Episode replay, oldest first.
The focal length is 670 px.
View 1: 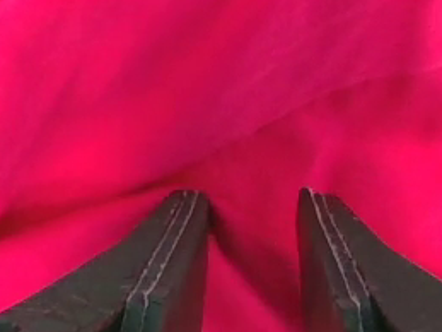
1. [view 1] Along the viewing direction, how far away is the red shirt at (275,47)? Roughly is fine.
5 inches.
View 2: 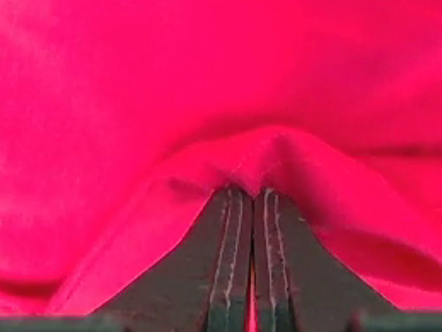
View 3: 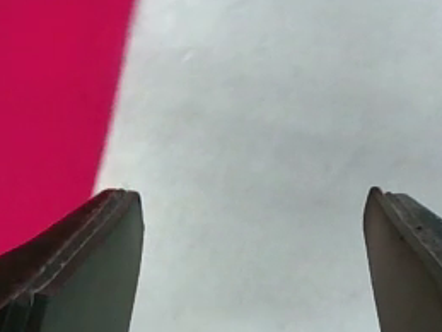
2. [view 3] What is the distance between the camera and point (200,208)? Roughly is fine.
13 inches.
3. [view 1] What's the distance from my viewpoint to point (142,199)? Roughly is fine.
6 inches.
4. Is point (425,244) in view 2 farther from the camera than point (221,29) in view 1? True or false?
True.
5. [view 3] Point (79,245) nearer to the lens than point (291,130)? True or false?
True.
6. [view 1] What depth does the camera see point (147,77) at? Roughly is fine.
5 inches.
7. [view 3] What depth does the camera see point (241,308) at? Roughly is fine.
14 inches.
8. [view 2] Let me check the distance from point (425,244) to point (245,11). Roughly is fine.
3 inches.
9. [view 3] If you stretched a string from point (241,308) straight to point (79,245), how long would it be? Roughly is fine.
10 inches.
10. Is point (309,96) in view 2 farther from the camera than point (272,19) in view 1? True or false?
True.
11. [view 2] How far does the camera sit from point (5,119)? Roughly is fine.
7 inches.
